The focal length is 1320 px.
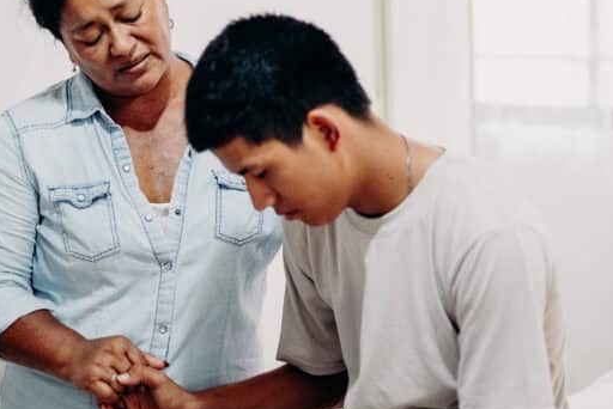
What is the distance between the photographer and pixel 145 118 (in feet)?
6.37

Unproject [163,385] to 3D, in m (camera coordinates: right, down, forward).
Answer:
(-0.19, 0.24, 1.81)

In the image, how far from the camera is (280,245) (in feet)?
6.65

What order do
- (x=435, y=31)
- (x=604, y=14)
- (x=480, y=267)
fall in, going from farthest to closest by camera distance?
1. (x=604, y=14)
2. (x=435, y=31)
3. (x=480, y=267)

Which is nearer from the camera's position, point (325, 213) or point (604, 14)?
point (325, 213)

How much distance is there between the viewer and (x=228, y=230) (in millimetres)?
1899

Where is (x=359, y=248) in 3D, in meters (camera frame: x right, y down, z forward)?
(0.06, 0.05, 1.61)

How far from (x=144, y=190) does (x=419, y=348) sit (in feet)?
1.77

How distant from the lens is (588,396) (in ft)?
8.72

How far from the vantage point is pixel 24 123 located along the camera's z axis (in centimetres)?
189

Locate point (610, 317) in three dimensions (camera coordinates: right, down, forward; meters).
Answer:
(0.92, 0.34, 3.98)

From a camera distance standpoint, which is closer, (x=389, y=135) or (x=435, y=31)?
(x=389, y=135)

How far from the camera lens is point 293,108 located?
4.80ft

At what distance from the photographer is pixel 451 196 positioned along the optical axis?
152cm

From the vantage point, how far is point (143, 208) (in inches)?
74.2

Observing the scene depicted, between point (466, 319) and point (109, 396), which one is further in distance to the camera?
point (109, 396)

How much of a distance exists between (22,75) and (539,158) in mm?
2064

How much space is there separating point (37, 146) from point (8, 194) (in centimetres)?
8

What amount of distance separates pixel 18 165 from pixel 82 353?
29cm

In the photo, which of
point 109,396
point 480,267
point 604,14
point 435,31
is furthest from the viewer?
point 604,14

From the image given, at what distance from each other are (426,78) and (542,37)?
111cm

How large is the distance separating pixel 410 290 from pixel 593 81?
98.8 inches

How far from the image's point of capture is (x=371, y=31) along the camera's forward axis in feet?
9.21
